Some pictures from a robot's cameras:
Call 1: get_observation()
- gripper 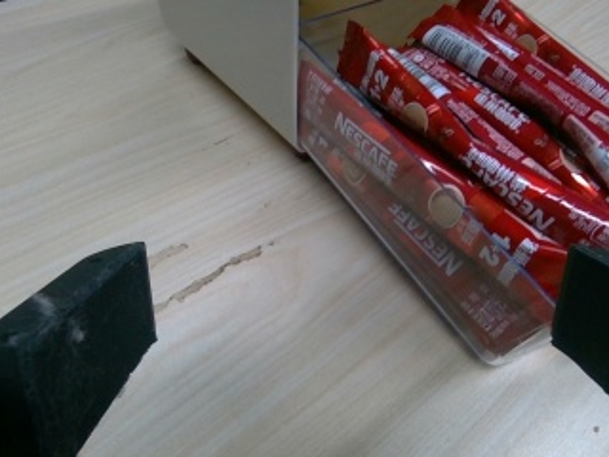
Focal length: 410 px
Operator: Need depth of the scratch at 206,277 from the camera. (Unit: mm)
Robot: 198 mm
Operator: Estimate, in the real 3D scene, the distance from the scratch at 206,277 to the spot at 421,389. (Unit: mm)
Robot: 109 mm
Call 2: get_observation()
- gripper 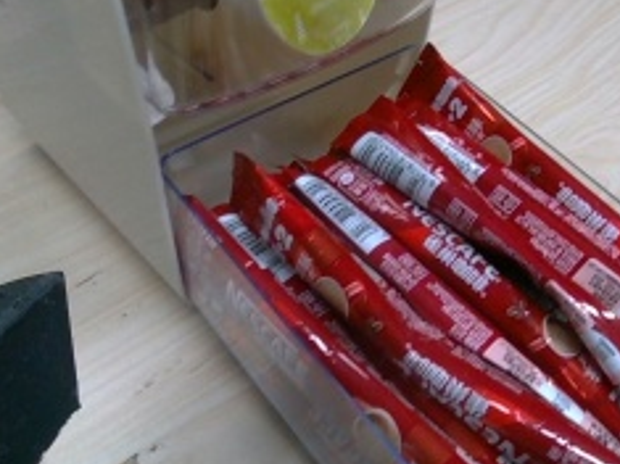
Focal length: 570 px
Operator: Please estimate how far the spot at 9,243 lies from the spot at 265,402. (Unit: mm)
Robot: 139 mm
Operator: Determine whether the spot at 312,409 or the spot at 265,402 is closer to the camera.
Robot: The spot at 312,409
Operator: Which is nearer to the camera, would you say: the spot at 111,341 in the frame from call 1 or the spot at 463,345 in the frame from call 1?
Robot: The spot at 111,341 in the frame from call 1
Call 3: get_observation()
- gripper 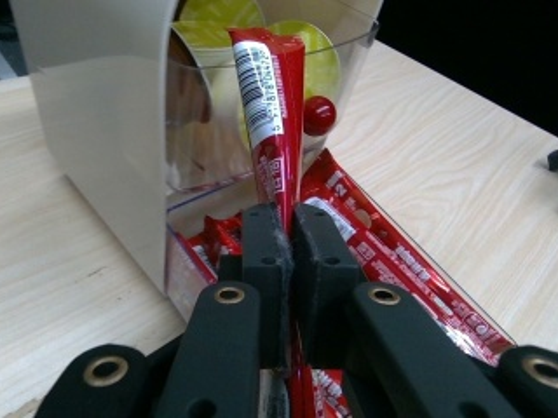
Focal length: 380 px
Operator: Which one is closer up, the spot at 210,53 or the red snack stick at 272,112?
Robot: The red snack stick at 272,112
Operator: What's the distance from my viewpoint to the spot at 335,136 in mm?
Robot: 415 mm
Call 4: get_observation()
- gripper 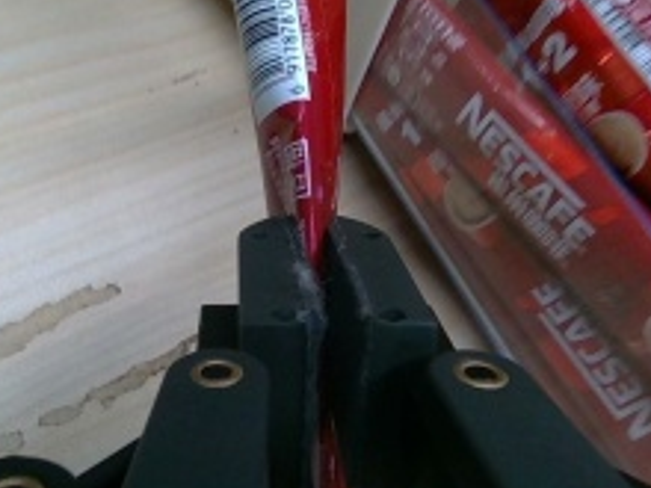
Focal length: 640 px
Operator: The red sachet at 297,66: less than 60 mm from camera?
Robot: No
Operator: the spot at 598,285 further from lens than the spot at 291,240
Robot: Yes
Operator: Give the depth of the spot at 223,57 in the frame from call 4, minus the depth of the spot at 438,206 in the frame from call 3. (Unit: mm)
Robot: -161 mm
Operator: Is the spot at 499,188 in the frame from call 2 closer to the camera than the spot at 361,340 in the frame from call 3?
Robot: No
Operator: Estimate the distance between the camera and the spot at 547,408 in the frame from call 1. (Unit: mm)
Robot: 165 mm
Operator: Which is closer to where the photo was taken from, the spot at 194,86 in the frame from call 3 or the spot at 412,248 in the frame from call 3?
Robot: The spot at 194,86 in the frame from call 3
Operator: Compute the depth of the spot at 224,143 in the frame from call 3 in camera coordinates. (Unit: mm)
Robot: 170 mm
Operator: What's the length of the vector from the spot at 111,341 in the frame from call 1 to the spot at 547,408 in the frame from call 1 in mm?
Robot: 171 mm
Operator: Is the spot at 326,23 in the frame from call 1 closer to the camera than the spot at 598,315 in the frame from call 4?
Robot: No
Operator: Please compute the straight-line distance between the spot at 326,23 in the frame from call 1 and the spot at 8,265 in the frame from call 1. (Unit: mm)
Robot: 188 mm
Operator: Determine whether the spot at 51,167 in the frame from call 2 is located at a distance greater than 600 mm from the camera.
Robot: No
